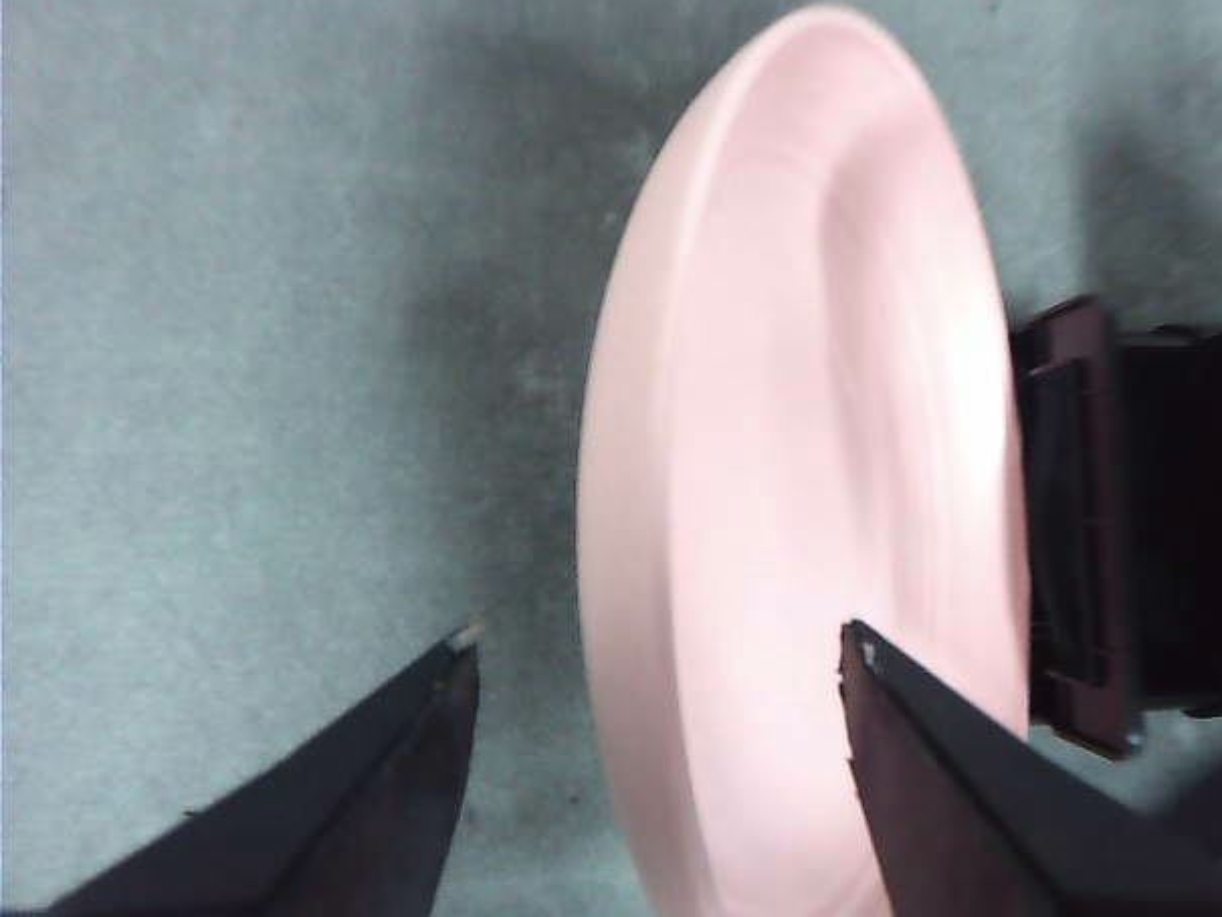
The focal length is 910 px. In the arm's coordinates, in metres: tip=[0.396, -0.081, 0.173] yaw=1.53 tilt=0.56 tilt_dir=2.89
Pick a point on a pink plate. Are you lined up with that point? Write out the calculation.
Pink plate: at (800, 451)
Spot straight below the gripper: (669, 653)
Gap right in the image ≈ 0.047 m
Gap up in the image ≈ 0.045 m
Image right, in the arm's axes = (cos(yaw), sin(yaw)) = (cos(1.53), sin(1.53)) = (0.041, 0.999)
Image up, in the arm's axes = (-sin(yaw), cos(yaw)) = (-0.999, 0.041)
Move = gap right × image right + gap up × image up = 0.047 × (0.041, 0.999) + 0.045 × (-0.999, 0.041) = (-0.043, 0.049) m
Target = tip + move = (0.396, -0.081) + (-0.043, 0.049) = (0.353, -0.032) m
Distance to move = √((-0.043)² + 0.049²) = 0.065 m
Lined up (within 0.02 m)? 0.065 ≥ 0.02, so no
